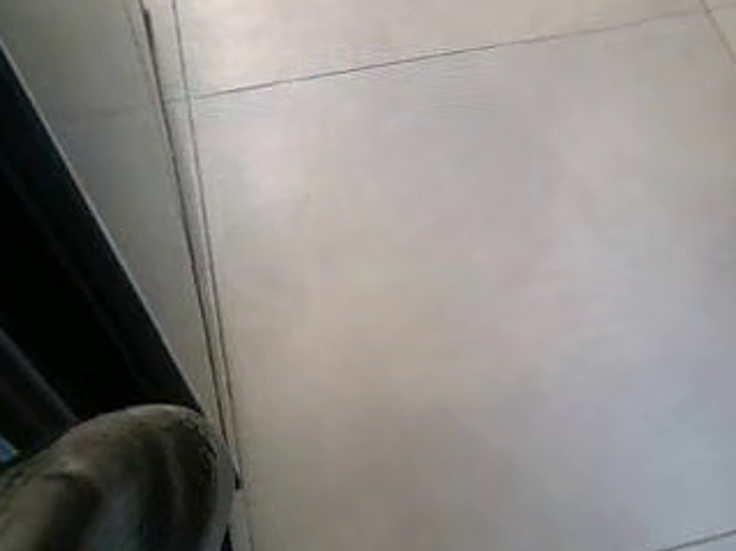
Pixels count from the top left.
Looking at this photo, what's the depth of pixel (236,353)?
about 86.4 centimeters
Camera distance of pixel (490,151)?
about 96.2 centimeters
Pixel (545,40) — depth?
about 104.0 centimeters
Am I right that pixel (185,418) is closer to the camera than pixel (33,506), or not? True or false?
false
What distance separates pixel (695,3) from the camera?
about 105.6 centimeters
Guess how far pixel (730,291) is from the lens.
about 85.0 centimeters
How far are pixel (730,291) and pixel (545,40) from each other?
about 36.3 centimeters
